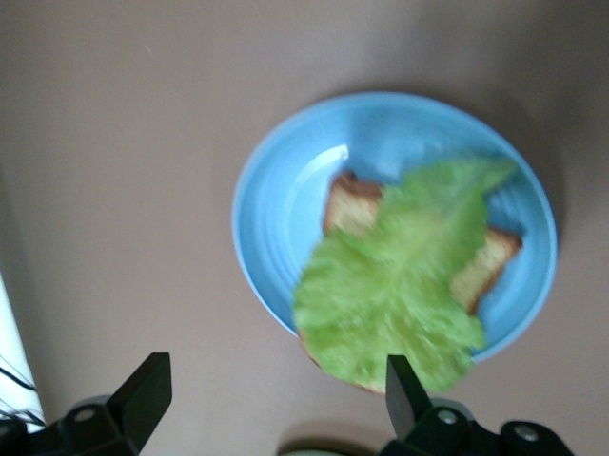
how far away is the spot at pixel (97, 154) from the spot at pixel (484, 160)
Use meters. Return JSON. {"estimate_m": 0.298}
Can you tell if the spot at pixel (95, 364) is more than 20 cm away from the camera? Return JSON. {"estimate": true}
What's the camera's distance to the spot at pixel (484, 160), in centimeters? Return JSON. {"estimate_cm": 19.0}
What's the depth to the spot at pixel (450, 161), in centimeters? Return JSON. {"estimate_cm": 20.0}
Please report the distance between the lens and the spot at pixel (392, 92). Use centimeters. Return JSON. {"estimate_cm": 21.0}
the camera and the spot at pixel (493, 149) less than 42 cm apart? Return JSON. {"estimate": true}
